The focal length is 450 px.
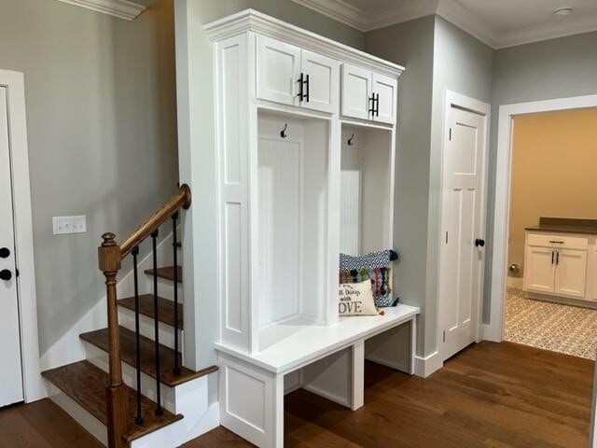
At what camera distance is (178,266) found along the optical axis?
3.33 metres

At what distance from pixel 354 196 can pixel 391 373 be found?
1356 millimetres

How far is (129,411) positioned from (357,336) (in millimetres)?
1336

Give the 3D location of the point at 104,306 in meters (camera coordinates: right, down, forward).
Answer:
(-1.37, 0.58, 3.14)

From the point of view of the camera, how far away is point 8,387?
8.95ft

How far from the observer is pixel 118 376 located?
2.13 meters

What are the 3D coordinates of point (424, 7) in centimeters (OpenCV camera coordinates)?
(87, -149, 307)

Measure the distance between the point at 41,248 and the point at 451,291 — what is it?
2.96 meters

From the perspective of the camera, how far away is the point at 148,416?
2.33 m

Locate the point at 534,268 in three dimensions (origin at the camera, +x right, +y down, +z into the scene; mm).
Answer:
(2893, 542, 5449)

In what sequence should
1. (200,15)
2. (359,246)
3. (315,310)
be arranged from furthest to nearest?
(359,246) > (315,310) > (200,15)

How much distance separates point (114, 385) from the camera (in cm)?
212

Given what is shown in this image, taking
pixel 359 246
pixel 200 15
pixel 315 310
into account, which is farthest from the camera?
pixel 359 246

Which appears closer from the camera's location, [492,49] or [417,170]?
[417,170]

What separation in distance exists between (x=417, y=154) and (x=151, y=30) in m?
2.15

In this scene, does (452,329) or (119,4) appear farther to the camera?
(452,329)

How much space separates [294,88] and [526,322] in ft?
12.1

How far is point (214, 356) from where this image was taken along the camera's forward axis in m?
2.53

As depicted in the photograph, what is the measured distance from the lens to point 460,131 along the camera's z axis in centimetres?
352

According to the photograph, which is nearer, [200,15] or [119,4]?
[200,15]

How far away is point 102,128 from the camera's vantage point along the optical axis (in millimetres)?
3057

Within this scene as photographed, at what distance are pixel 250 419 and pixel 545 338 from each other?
10.1 ft

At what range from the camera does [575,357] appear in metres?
3.69
